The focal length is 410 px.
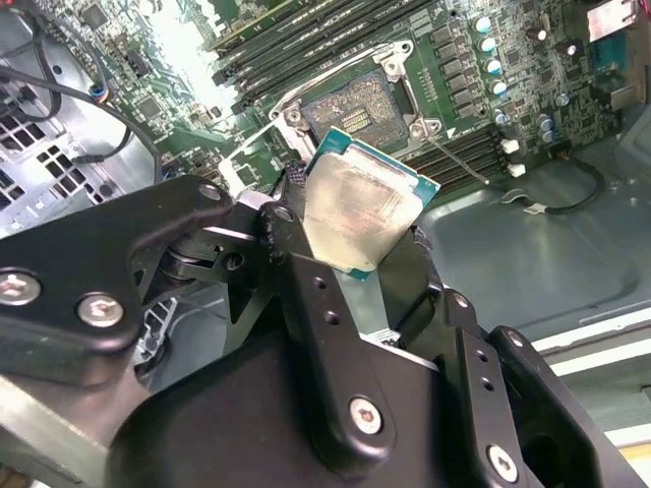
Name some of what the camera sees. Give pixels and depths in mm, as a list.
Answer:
- cpu [361,214]: 147 mm

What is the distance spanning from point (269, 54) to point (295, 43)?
0.058 feet

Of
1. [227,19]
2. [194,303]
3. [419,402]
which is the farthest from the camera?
[194,303]

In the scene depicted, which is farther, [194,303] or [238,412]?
[194,303]

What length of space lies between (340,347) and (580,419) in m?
0.061

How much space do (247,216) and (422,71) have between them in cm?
19.4

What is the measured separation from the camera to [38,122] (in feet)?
0.943

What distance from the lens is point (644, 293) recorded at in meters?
0.189

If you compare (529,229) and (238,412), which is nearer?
(238,412)

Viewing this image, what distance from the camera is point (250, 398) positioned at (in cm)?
6.3

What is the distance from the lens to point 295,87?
0.865ft

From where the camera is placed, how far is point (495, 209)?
29.0cm

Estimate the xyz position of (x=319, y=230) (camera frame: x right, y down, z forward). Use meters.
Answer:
(-0.001, -0.004, 0.151)

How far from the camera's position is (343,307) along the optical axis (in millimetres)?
84

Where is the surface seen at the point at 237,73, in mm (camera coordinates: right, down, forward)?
(-54, -107, 254)

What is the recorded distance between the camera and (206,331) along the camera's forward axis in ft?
1.114

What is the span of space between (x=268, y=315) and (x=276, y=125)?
0.690ft

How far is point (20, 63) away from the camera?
0.256m
